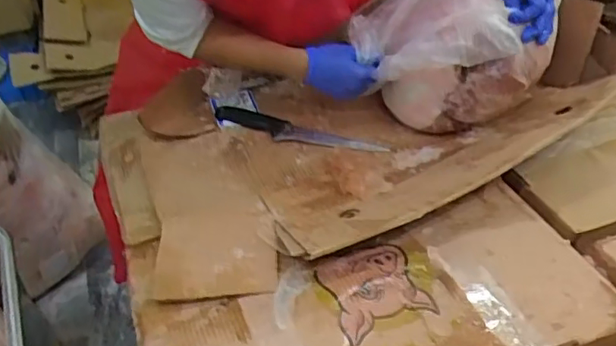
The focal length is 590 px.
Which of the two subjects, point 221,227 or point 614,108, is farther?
point 614,108

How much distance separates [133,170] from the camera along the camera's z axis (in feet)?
3.146

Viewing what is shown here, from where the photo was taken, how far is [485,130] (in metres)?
1.004

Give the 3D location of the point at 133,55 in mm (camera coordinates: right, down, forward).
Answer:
(-333, -223, 1131)

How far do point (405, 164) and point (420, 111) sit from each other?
0.097m

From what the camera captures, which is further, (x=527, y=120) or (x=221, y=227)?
(x=527, y=120)

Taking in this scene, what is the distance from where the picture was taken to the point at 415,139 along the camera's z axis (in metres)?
1.010

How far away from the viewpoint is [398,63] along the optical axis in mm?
890

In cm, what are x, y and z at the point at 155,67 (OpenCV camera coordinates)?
(-29.2, -20.2, 113.9)

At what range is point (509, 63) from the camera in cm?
85.7

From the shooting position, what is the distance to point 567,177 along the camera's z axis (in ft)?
3.000

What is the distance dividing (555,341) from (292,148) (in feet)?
1.625

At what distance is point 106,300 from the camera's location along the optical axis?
5.341ft

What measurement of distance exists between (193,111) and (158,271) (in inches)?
14.56

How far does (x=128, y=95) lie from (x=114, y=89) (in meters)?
0.031

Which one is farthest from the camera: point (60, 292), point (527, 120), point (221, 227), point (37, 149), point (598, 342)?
point (60, 292)

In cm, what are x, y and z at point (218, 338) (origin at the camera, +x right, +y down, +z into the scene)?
(-10.7, 19.6, 70.6)

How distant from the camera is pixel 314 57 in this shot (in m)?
0.945

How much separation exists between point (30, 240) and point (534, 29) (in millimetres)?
1202

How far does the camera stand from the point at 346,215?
2.767 feet

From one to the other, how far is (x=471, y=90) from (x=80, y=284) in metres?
1.285

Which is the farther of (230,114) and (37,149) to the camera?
(37,149)

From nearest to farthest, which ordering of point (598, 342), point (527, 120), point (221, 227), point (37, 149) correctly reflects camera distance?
point (598, 342) < point (221, 227) < point (527, 120) < point (37, 149)
